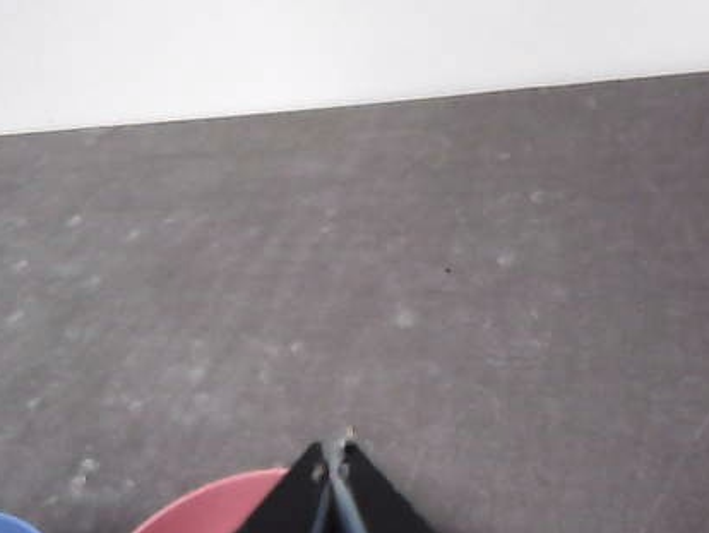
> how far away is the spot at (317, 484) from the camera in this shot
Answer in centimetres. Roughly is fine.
11 cm
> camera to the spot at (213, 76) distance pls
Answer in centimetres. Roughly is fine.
82 cm
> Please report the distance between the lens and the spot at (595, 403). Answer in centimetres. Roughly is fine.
43 cm
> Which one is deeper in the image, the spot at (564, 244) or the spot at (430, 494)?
the spot at (564, 244)
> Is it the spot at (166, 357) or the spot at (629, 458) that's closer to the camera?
the spot at (629, 458)
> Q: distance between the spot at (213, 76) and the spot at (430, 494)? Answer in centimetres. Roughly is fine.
56 cm
